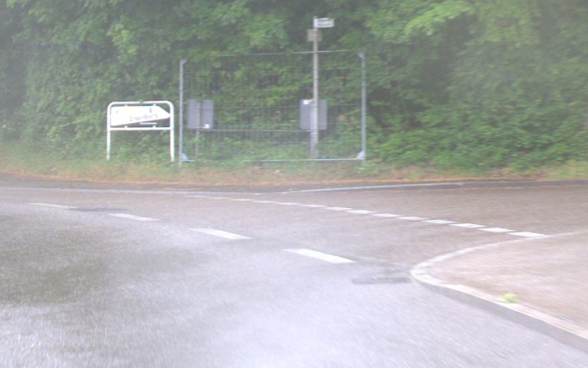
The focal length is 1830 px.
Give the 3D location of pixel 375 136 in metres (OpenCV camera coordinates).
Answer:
(1.35, -0.78, 30.32)

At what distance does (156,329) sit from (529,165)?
17.6m

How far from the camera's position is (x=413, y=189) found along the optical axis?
27.6 metres

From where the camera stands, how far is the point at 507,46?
1152 inches

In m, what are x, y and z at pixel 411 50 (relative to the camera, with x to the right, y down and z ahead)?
(1.91, -2.14, 29.69)

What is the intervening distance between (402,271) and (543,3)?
45.4 feet

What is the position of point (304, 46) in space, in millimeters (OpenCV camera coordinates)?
(176, -2284, 30705)

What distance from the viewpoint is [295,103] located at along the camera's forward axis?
31.1 m

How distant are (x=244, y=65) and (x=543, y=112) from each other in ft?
18.0

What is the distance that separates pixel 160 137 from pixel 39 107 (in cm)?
452

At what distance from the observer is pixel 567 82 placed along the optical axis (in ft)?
95.6

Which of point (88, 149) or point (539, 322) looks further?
point (88, 149)

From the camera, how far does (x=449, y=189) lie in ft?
89.1

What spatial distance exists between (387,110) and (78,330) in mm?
19315

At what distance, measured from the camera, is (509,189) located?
2683cm

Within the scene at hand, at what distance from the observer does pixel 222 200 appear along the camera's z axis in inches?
1006

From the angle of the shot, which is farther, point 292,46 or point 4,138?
point 4,138

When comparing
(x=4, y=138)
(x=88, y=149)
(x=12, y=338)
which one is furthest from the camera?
(x=4, y=138)

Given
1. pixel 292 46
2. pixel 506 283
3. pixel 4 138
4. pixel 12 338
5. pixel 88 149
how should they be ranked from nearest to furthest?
pixel 12 338 < pixel 506 283 < pixel 292 46 < pixel 88 149 < pixel 4 138

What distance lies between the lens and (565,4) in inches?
1173

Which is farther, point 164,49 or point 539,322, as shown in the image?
point 164,49

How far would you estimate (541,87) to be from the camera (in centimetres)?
2945

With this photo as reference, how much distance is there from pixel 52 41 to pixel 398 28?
8.64 m
